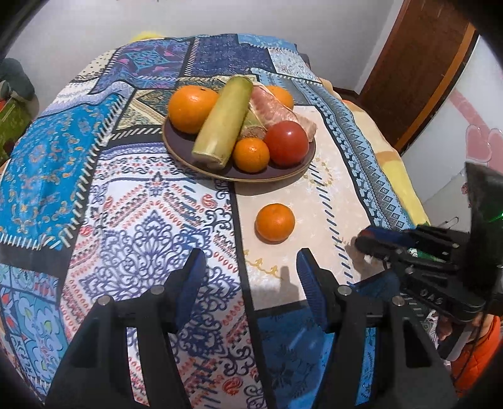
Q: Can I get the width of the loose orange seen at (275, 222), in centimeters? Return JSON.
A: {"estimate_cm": 3.5}
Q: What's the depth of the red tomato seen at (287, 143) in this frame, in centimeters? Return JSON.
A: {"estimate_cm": 18.5}
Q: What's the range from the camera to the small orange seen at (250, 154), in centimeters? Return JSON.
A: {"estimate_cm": 18.2}
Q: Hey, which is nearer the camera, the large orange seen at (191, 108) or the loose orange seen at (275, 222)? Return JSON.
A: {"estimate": "loose orange"}
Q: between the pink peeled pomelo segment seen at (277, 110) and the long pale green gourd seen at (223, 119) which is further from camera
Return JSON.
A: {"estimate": "pink peeled pomelo segment"}
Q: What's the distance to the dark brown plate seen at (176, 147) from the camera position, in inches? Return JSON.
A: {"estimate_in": 7.4}
